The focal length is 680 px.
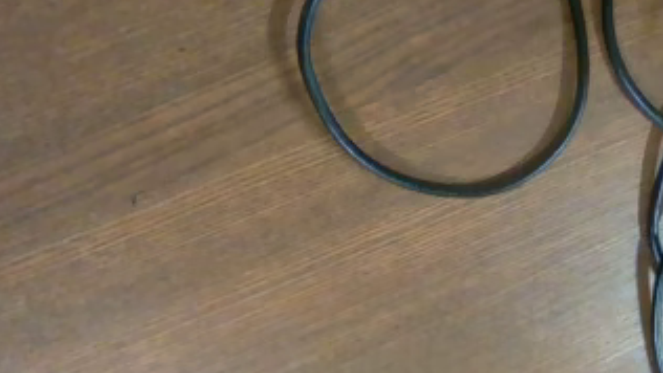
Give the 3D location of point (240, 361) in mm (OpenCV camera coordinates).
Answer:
(-41, 82, 333)

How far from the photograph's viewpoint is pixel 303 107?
0.322 metres

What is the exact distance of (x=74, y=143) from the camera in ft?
1.065

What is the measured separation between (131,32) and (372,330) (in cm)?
17.3

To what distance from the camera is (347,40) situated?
0.319 meters

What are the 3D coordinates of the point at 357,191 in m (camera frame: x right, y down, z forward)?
(0.013, 0.002, 0.325)

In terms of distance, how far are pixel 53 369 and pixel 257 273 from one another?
0.098 m

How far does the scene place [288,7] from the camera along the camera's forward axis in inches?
12.52

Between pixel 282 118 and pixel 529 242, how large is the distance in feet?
0.435

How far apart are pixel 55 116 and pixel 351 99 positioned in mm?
127

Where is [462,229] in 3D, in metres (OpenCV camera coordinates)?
(0.064, 0.021, 0.326)

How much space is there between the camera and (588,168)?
323 mm

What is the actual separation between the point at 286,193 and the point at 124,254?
76 millimetres

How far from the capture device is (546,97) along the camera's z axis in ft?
1.050

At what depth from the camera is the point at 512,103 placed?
32.0cm

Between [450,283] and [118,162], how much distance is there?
16.1 centimetres

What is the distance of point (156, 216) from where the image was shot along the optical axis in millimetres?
327

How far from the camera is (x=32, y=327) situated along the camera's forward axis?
1.089ft
